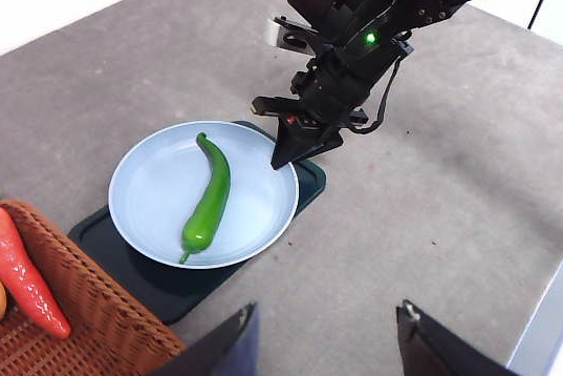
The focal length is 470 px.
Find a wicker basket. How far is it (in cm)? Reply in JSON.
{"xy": [117, 341], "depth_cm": 42.4}
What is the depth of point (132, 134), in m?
0.619
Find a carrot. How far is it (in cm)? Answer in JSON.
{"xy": [8, 259], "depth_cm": 43.4}
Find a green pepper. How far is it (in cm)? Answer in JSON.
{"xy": [201, 226], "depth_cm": 50.8}
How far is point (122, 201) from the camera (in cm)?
52.5
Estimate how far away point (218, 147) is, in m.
0.605
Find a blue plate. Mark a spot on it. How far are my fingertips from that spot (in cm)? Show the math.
Where the fingertips would meet: pixel (329, 317), depth ≈ 13.3 cm
Blue plate: pixel (159, 179), depth ≈ 57.0 cm
Forward = object depth − fingertip depth = 57.0 − 13.3 = 43.7 cm
Right of the fingertips ≈ -20.3 cm
Down from the fingertips ≈ -7.7 cm
Total distance = √(forward² + right² + down²) = √(43.7² + (-20.3)² + (-7.7)²) = 48.8 cm
